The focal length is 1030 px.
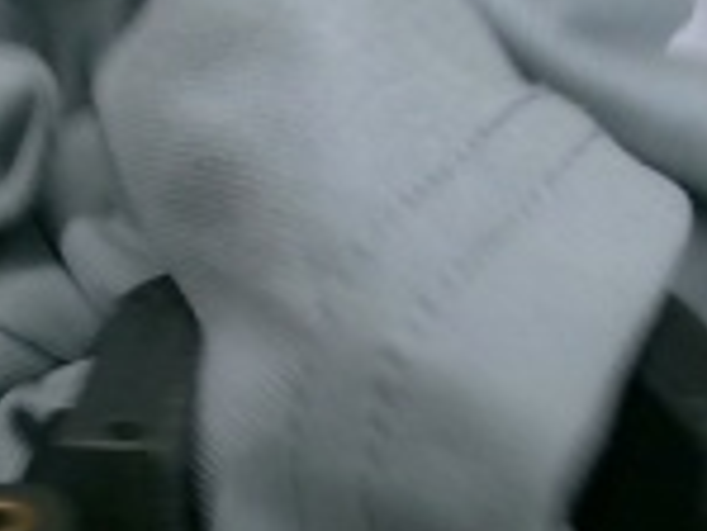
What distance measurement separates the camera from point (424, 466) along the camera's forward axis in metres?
0.07

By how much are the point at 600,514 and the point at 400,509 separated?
0.02 metres

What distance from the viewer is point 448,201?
0.08 metres

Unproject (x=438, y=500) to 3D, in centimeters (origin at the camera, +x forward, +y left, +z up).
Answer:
(7.3, -0.6, -1.7)

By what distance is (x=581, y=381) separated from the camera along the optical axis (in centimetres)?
7.6

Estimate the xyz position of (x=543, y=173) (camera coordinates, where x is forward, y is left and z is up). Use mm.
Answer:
(83, -15, 7)

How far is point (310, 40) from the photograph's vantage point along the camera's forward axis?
8.4cm

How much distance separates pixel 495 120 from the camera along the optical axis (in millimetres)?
84

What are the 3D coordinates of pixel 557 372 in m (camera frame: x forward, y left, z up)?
(0.076, -0.015, -0.008)

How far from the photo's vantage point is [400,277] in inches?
2.97

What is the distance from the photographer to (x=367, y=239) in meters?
0.08

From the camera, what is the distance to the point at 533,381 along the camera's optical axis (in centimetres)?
7.5

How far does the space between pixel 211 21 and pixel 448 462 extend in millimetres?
41

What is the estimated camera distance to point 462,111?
84 mm
